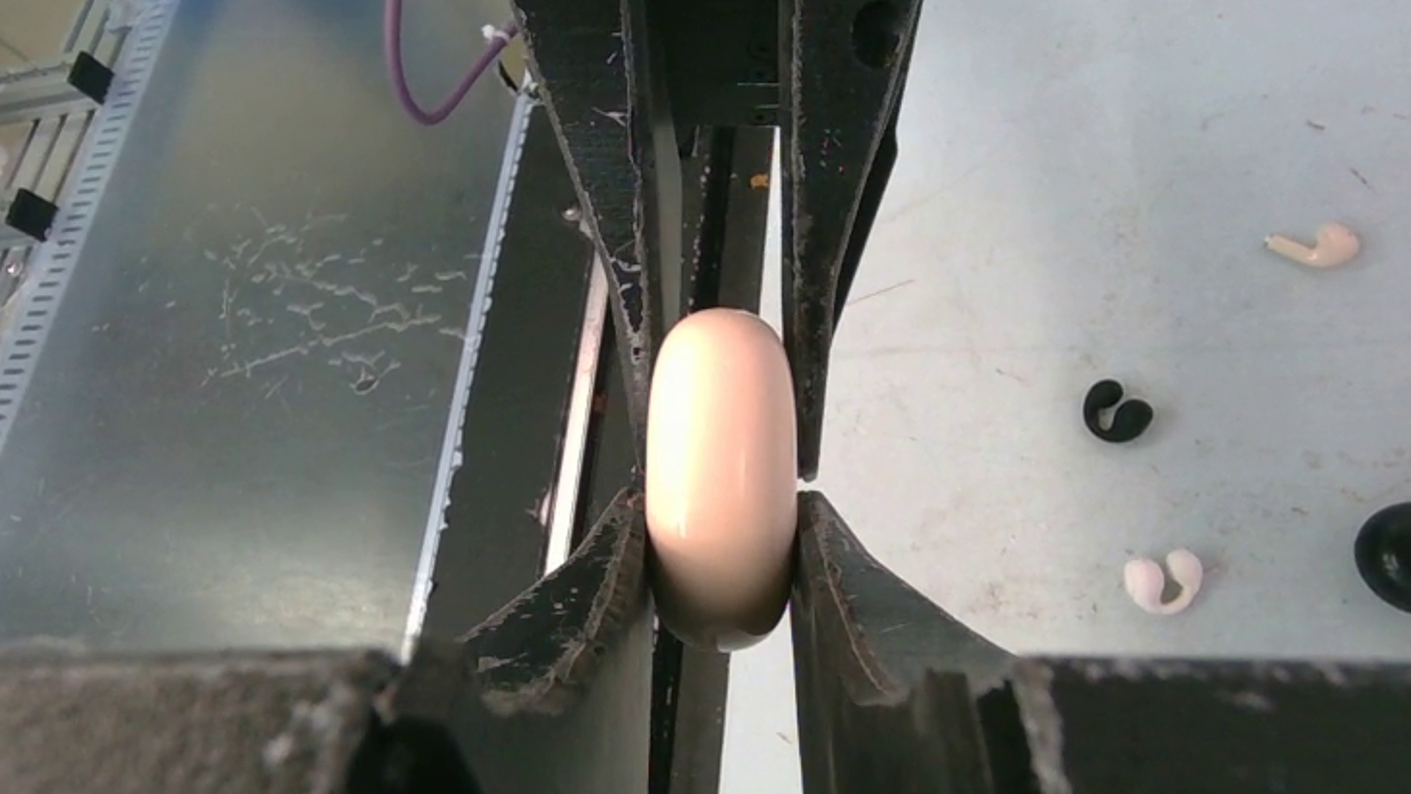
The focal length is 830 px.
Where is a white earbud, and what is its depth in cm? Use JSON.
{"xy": [1145, 580], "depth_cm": 30.7}
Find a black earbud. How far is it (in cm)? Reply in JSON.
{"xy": [1134, 416], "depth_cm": 33.0}
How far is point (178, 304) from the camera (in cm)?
52.7
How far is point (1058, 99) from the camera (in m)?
0.401
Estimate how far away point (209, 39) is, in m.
0.624
